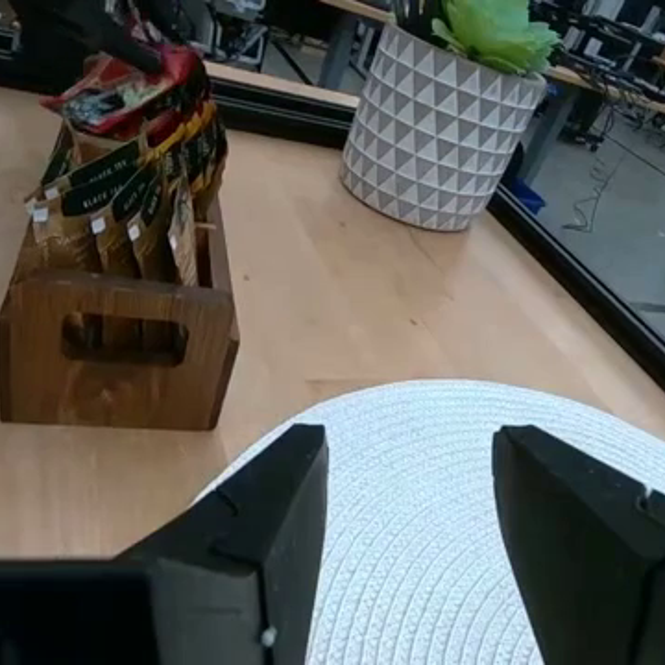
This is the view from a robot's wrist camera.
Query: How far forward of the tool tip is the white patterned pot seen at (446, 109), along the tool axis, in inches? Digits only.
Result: 13.6
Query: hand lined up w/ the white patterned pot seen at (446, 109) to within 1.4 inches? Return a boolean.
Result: False
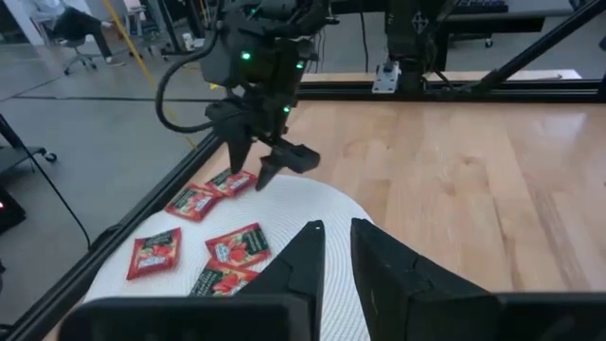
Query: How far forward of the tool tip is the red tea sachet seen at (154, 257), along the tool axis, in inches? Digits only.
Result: 9.5
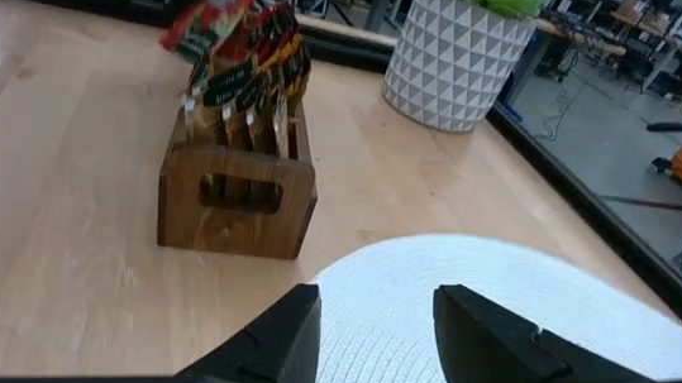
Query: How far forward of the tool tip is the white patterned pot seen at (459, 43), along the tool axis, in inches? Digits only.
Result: 13.2
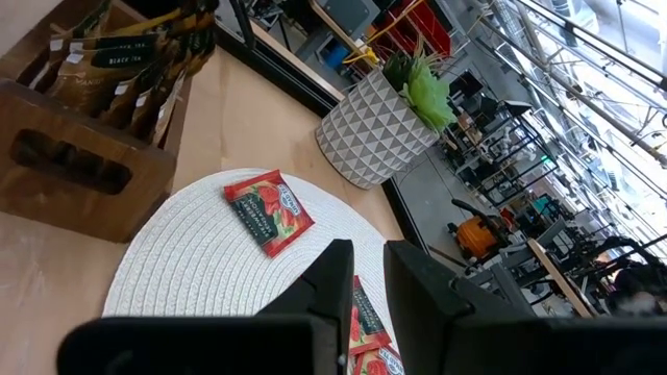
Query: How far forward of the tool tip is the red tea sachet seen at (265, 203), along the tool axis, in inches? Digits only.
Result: 6.4
